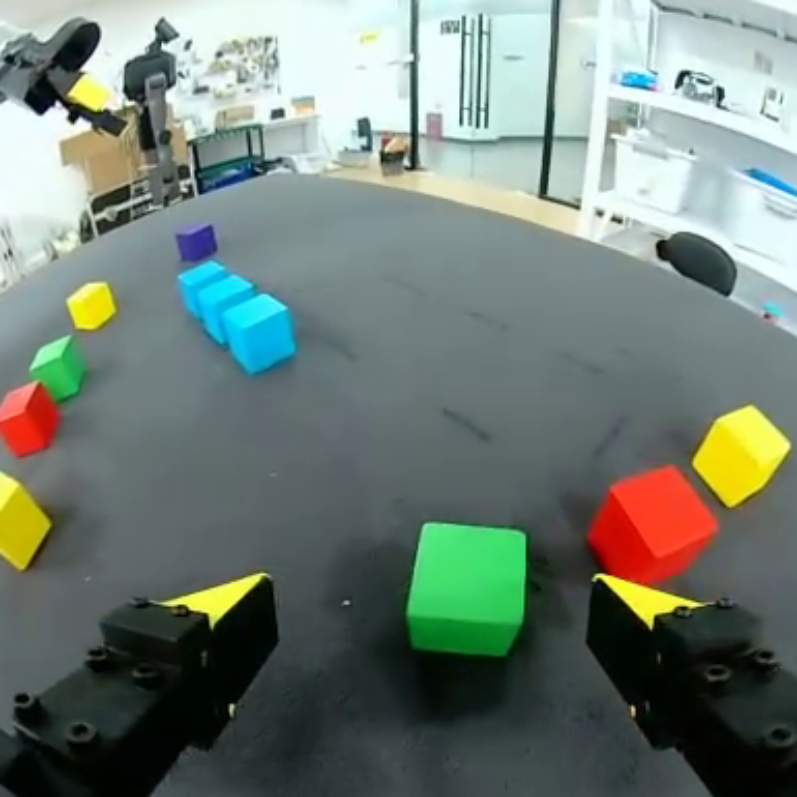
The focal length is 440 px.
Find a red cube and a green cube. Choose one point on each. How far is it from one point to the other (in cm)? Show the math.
Red cube: at (653, 524), depth: about 12.3 cm
Green cube: at (468, 576), depth: about 11.1 cm
Gap in the image plane: about 5.9 cm
Depth gap = 12.3 - 11.1 = 1.2 cm
Distance = sqrt(gap in the image plane^2 + depth gap^2) = sqrt(5.9^2 + 1.2^2) = 6.0 cm
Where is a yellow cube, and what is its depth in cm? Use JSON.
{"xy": [740, 454], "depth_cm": 15.4}
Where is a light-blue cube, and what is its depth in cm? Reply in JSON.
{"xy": [257, 328], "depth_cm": 21.0}
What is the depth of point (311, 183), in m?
0.58
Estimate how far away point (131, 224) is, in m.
0.51
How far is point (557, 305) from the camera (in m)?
0.29
